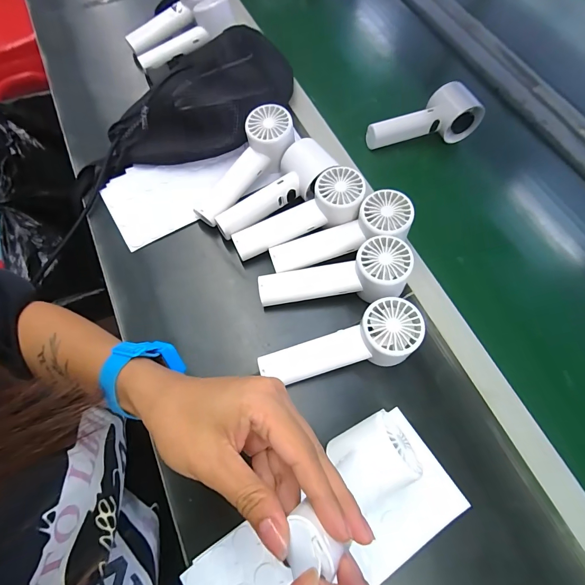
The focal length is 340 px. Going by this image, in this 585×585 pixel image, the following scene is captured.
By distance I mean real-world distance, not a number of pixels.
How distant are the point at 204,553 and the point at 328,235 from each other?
31.6 cm

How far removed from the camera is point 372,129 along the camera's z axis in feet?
1.45

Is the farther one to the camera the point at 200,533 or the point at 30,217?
the point at 30,217

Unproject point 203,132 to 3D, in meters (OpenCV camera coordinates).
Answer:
(-0.108, -0.194, 0.412)

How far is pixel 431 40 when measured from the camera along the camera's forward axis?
1.940 ft

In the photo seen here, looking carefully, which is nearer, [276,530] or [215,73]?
[276,530]

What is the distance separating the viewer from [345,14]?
25.95 inches

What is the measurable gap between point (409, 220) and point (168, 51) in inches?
17.30

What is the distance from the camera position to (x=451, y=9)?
0.59 metres

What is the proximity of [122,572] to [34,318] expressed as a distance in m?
0.20

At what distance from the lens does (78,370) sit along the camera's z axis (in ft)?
0.80

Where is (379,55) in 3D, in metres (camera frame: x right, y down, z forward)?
(0.152, -0.414, 0.592)

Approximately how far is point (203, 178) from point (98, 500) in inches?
13.49

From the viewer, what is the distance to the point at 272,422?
0.17 meters

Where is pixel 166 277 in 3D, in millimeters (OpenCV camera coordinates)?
(-141, -17, 378)

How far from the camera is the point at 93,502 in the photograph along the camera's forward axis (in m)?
0.21

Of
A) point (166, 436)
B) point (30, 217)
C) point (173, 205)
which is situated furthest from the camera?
point (30, 217)

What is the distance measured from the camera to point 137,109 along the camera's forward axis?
42.3cm

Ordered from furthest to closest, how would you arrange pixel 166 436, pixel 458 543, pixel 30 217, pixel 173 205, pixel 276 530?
pixel 30 217 > pixel 173 205 > pixel 458 543 > pixel 166 436 > pixel 276 530

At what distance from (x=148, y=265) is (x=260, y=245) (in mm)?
130

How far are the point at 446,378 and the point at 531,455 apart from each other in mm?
93

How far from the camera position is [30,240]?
20.90 inches

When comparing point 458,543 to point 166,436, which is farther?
point 458,543
